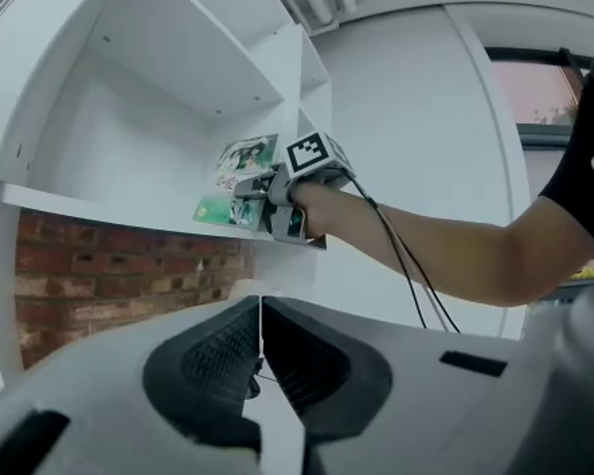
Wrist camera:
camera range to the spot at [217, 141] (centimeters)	47.7
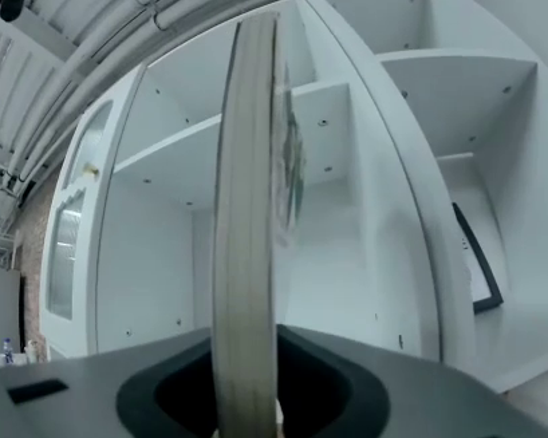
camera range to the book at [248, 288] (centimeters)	5.7
